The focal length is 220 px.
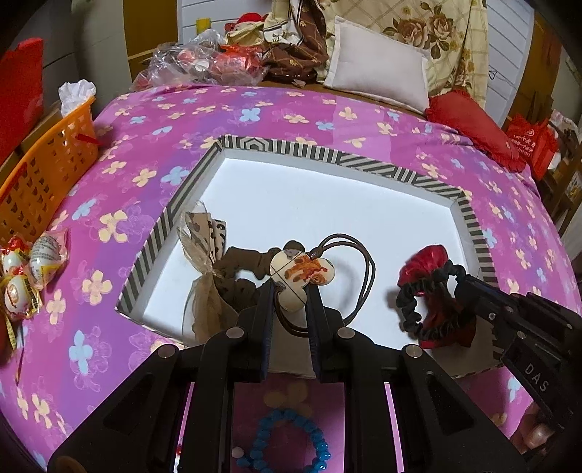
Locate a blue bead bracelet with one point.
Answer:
(287, 444)

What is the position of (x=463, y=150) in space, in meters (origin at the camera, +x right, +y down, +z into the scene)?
(0.451, -0.225, 0.413)

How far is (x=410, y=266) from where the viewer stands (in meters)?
0.19

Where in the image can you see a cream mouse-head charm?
[298, 277]

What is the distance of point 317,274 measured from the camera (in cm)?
12.1

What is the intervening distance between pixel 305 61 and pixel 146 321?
785 millimetres

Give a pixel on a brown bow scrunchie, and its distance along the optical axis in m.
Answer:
(218, 277), 0.146 m

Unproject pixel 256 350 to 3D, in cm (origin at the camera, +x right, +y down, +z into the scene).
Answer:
(-1.1, 4.0, 7.3)

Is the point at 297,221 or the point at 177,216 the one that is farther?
the point at 297,221

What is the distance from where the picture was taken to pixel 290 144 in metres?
0.25

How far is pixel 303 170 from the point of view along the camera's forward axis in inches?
10.47

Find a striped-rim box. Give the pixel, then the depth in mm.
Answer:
(204,175), 229 mm

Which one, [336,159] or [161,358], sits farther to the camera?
[336,159]

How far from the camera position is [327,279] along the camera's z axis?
0.12m

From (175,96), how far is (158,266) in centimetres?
51.2

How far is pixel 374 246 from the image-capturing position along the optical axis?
0.689 feet

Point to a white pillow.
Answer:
(378,62)

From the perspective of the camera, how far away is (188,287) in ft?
0.56

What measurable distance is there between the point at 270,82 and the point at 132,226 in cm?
67.1

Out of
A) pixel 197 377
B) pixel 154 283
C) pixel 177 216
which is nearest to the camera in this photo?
pixel 197 377

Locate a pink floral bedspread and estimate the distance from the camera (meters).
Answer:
(291, 109), 0.393 meters

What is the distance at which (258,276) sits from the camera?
0.543 ft

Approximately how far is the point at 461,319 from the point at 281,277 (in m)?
0.14
